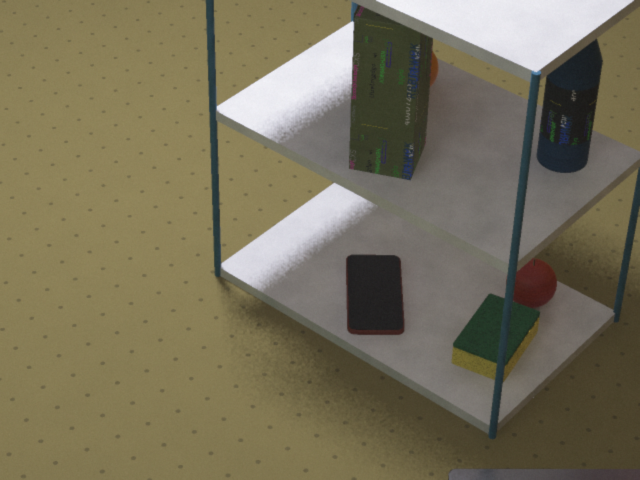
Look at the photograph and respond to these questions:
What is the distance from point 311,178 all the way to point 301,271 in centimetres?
21.9

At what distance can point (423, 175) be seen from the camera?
1886 mm

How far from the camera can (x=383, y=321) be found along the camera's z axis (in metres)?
2.051

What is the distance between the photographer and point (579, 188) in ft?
6.141

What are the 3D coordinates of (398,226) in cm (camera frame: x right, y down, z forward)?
(10.6, -1.8, 221.0)

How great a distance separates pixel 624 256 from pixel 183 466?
0.600 m

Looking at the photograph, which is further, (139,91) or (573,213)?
(139,91)

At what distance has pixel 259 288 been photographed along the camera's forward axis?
6.915 feet

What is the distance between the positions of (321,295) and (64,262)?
0.348 m

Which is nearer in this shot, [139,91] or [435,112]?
[435,112]

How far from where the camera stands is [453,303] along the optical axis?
2092mm

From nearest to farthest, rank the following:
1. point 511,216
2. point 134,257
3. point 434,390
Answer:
point 511,216 → point 434,390 → point 134,257

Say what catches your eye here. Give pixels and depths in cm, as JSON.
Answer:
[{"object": "phone", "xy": [374, 295], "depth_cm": 208.8}, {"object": "box", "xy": [388, 95], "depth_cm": 181.2}]

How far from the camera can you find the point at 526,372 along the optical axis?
1997 millimetres

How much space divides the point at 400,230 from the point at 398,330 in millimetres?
207

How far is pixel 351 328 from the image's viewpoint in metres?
2.040

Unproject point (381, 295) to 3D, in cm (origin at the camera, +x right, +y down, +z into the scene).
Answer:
(7.8, 7.1, 208.9)

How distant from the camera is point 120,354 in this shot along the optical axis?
203.0 cm
